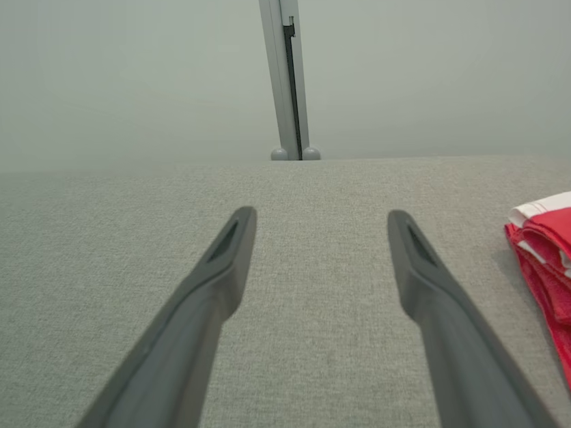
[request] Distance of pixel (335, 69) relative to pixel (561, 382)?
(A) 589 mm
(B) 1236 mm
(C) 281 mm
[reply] A
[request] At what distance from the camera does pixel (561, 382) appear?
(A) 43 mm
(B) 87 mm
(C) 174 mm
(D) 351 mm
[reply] C
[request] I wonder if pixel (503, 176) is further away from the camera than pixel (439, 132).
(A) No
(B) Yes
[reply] A
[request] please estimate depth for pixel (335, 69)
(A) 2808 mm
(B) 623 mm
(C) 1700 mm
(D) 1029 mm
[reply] B
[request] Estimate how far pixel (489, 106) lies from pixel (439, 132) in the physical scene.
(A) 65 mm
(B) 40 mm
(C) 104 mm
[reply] C
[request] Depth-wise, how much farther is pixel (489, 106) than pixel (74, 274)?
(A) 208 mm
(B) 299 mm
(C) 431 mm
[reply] B
